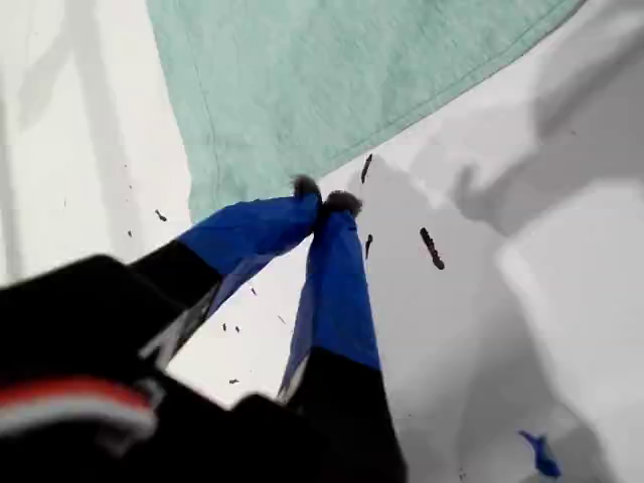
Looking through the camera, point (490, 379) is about 15.1 centimeters away.
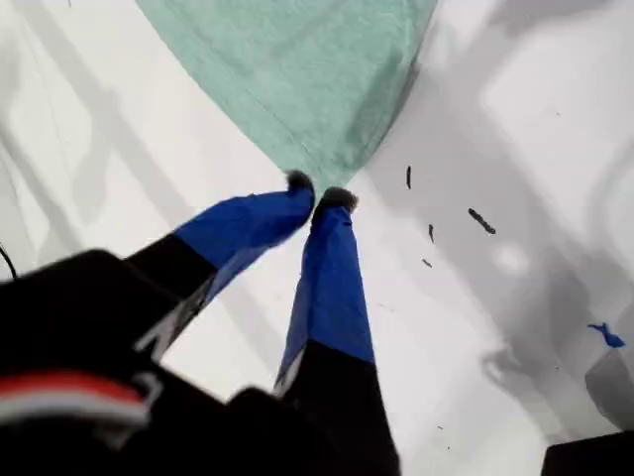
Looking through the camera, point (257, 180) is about 28.7 centimeters away.
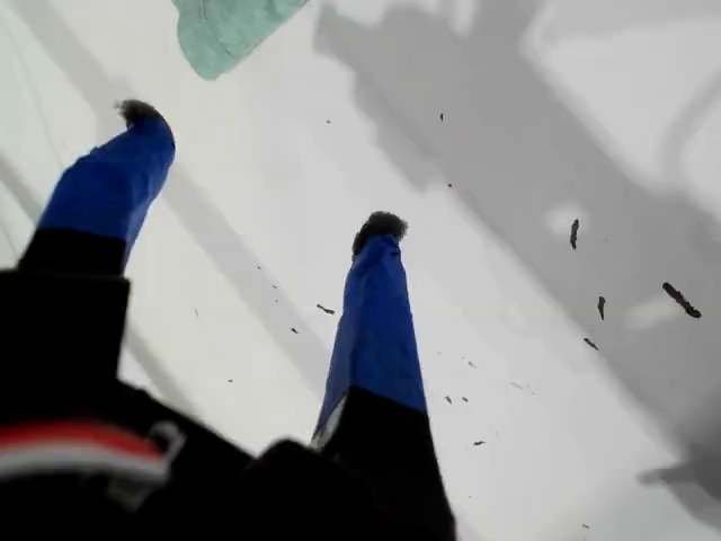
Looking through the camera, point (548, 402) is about 22.7 centimeters away.
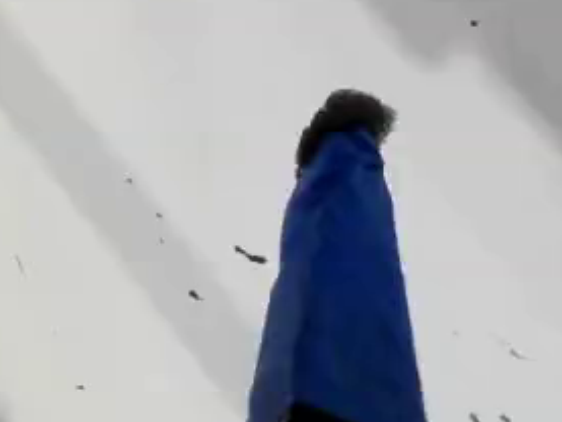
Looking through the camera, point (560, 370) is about 22.9 centimeters away.
